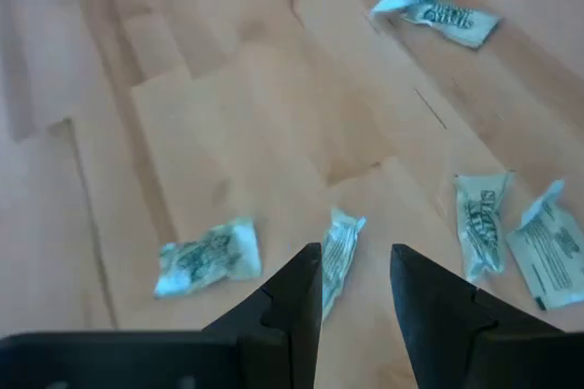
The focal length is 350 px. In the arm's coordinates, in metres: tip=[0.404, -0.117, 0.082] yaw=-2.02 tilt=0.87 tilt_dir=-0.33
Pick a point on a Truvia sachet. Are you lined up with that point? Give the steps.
Truvia sachet: at (566, 277)
Spot straight below the gripper: (365, 305)
Error right in the image ≈ 0.093 m
Error up in the image ≈ 0.010 m
Image right, in the arm's axes = (cos(yaw), sin(yaw)) = (cos(-2.02), sin(-2.02)) = (-0.434, -0.901)
Image up, in the arm's axes = (-sin(yaw), cos(yaw)) = (0.901, -0.434)
Move = error right · image right + error up · image up = 0.093 · (-0.434, -0.901) + 0.010 · (0.901, -0.434) = (-0.031, -0.088) m
Goal = tip + move = (0.404, -0.117) + (-0.031, -0.088) = (0.373, -0.205) m
Length of the move = √((-0.031)² + (-0.088)²) = 0.093 m
Lined up (within 0.02 m)? 0.093 ≥ 0.02, so no
